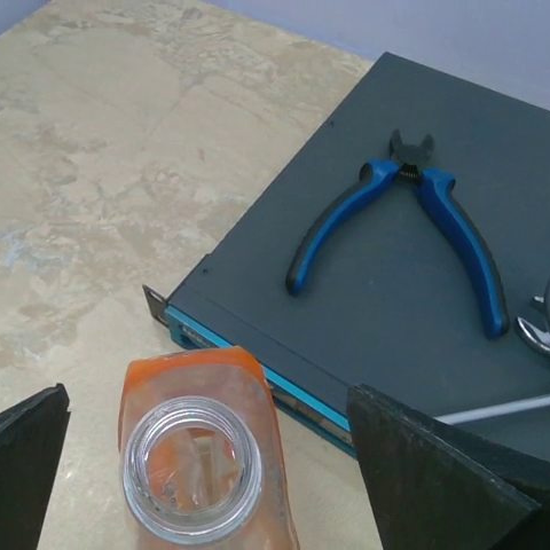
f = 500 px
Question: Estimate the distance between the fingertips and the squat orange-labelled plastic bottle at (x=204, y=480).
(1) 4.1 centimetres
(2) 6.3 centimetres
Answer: (1) 4.1 centimetres

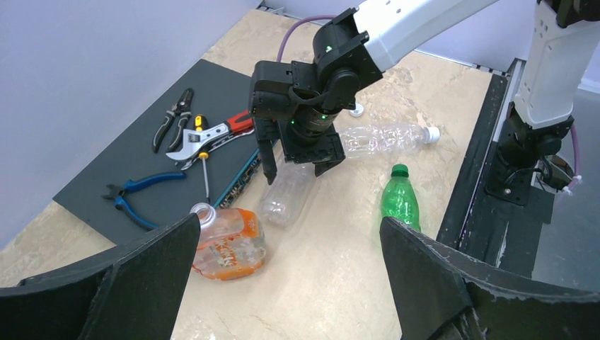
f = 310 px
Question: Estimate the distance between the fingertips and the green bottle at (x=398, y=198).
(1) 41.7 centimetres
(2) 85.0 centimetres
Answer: (1) 41.7 centimetres

